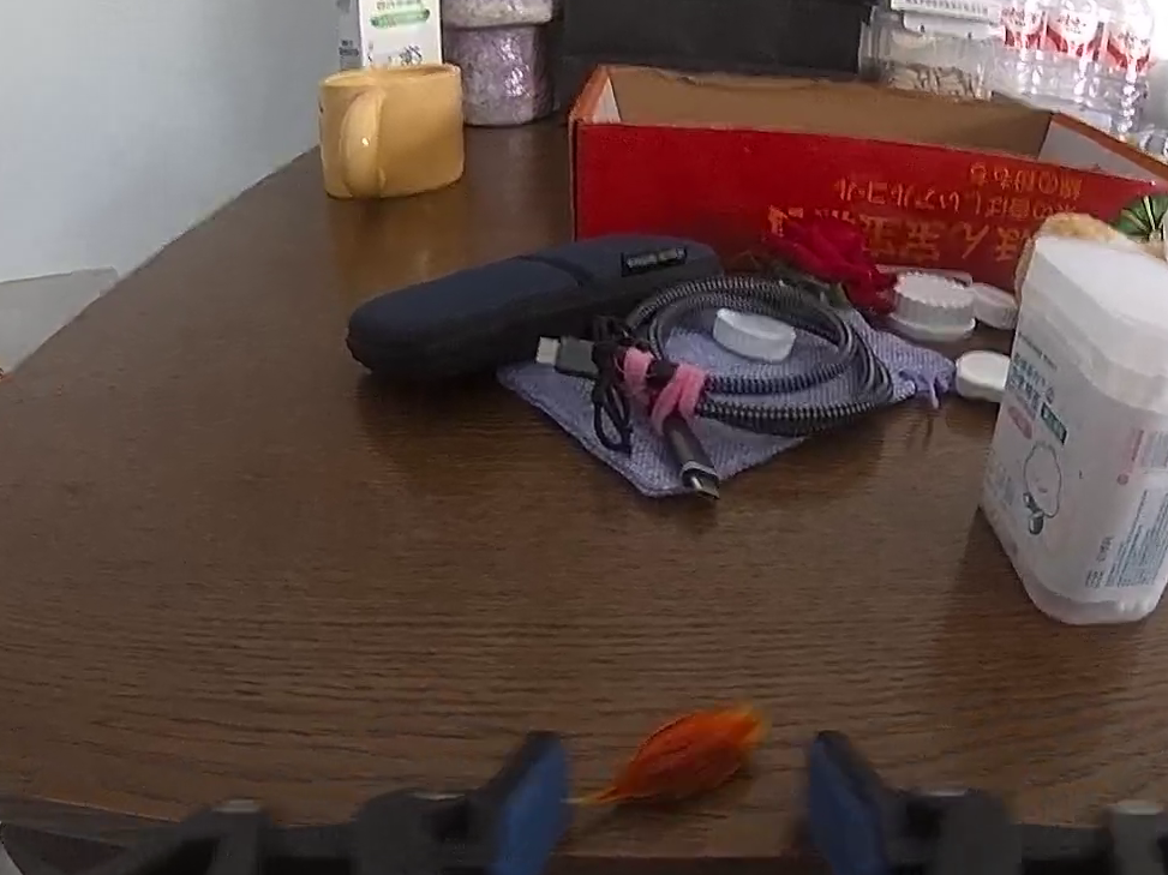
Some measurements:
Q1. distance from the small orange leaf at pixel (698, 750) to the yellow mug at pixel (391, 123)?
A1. about 467 mm

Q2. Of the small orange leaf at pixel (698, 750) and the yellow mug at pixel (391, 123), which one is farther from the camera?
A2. the yellow mug

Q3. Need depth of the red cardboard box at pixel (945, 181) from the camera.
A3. about 377 mm

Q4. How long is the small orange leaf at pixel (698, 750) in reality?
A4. about 36 mm

